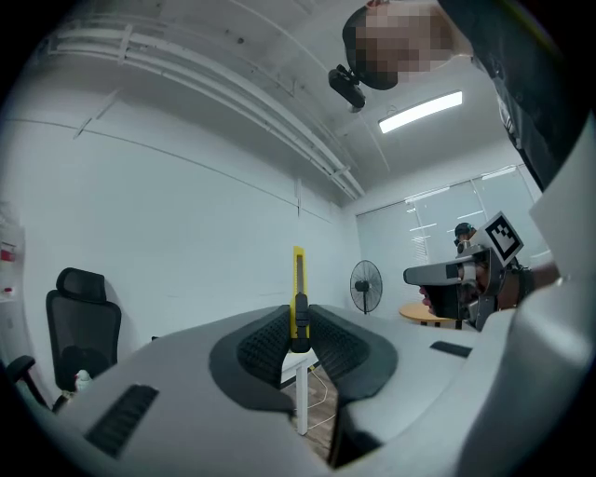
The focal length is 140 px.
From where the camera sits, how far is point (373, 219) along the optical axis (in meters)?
2.370

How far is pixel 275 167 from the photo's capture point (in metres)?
1.744

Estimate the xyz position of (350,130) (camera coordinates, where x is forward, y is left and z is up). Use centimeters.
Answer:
(203.8, -92.6, 189.5)

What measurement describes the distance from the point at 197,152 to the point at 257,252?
3.666ft

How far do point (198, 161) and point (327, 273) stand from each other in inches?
81.73

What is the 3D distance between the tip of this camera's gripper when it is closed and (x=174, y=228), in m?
1.160

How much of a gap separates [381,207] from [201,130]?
283.1 cm

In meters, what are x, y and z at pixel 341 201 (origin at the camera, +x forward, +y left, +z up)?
(2.872, -0.922, 0.780)

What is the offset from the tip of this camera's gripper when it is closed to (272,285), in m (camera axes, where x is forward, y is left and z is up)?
(1.232, 0.262, -0.418)

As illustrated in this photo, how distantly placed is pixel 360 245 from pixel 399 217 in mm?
843

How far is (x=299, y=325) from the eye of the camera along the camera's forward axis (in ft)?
0.327

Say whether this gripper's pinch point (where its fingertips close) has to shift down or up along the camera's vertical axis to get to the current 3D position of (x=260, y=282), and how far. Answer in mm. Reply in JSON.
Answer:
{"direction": "down", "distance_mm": 363}

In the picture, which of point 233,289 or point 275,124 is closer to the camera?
point 233,289

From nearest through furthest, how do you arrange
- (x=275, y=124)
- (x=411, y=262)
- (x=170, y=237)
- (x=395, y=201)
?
1. (x=170, y=237)
2. (x=275, y=124)
3. (x=411, y=262)
4. (x=395, y=201)

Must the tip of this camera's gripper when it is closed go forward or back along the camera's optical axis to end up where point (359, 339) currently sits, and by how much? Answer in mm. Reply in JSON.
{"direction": "back", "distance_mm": 49}

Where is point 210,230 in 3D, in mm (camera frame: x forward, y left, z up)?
(1033, 706, 62)

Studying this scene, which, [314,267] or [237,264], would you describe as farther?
[314,267]

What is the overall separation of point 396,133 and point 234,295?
3453 millimetres

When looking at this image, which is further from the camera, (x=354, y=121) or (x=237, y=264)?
(x=354, y=121)

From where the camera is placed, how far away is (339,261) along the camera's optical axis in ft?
7.820

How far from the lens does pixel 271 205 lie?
61.55 inches

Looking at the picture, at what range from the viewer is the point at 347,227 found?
2.679m

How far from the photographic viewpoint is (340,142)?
2.254 m

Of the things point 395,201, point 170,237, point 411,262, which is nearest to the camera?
point 170,237

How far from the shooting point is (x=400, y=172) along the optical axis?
2109 millimetres

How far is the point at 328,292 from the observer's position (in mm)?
1964

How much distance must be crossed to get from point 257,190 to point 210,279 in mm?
1003
